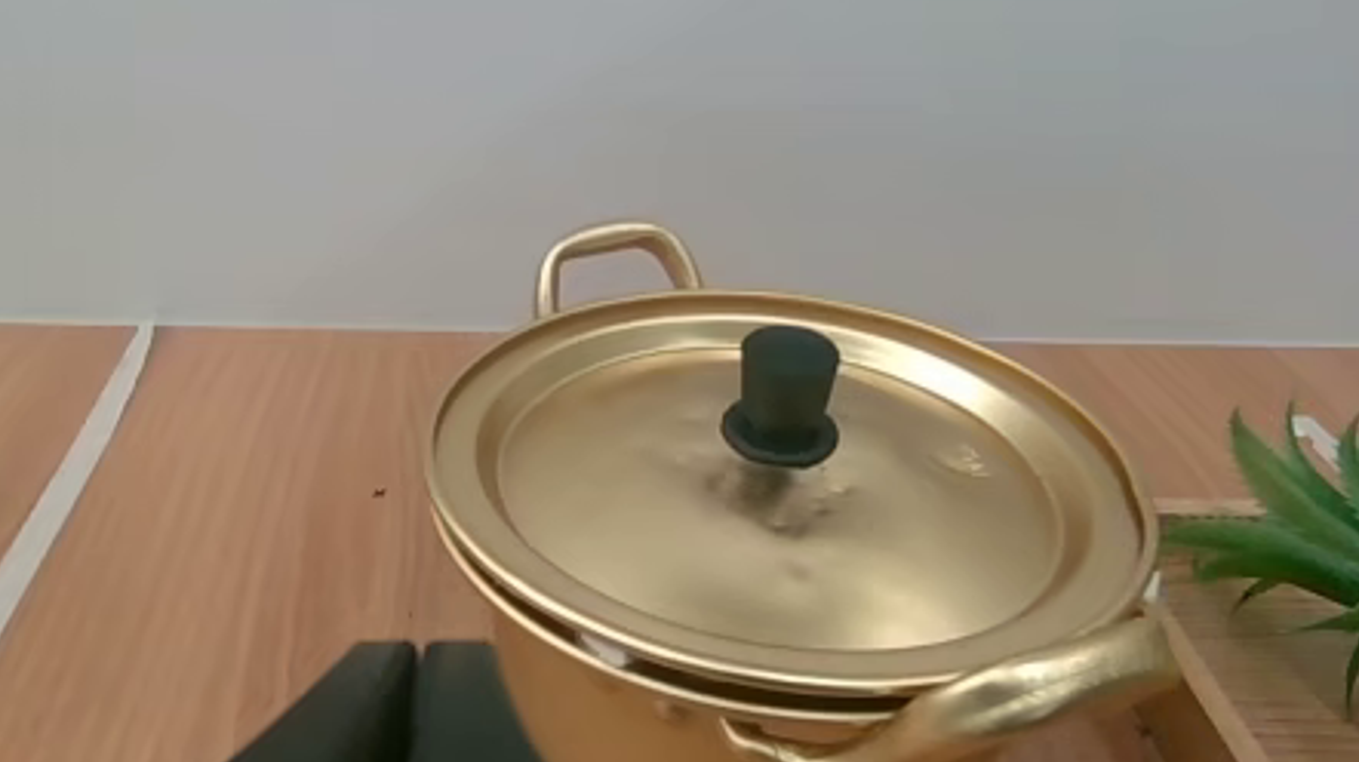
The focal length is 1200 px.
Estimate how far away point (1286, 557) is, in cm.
30.7
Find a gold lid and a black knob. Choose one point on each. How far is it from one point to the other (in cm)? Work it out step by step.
Gold lid: pixel (970, 530), depth ≈ 26.9 cm
Black knob: pixel (779, 428), depth ≈ 28.0 cm
Gap in the image plane ≈ 4.7 cm
Depth gap = 28.0 - 26.9 = 1.1 cm
Straight-line distance = √(gap in the image plane² + depth gap²) = √(4.7² + 1.1²) = 4.8 cm
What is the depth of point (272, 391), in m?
0.455
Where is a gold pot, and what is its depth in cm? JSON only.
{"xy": [797, 551], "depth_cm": 25.5}
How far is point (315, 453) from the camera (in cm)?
42.0
